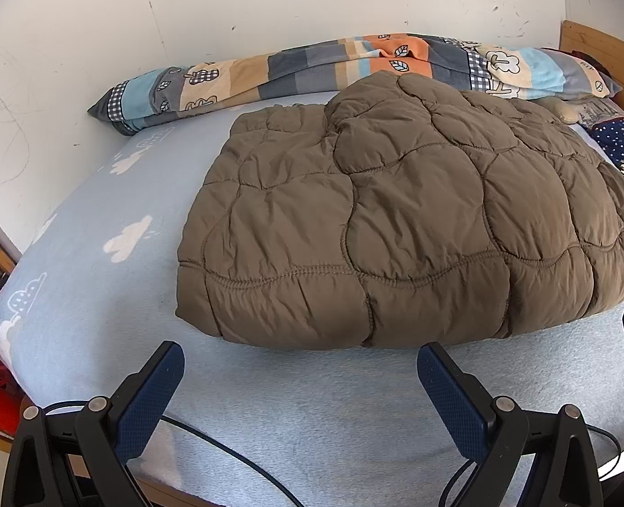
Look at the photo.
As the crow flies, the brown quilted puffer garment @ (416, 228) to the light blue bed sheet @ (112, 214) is 51 cm.
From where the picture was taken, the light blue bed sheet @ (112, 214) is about 42 cm away.
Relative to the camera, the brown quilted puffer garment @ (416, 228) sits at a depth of 16 cm.
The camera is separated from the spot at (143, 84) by 65 cm.
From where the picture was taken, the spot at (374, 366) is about 20 cm away.
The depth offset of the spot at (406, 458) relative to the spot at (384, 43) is -47 cm.
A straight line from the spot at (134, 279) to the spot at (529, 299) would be 40 cm long.
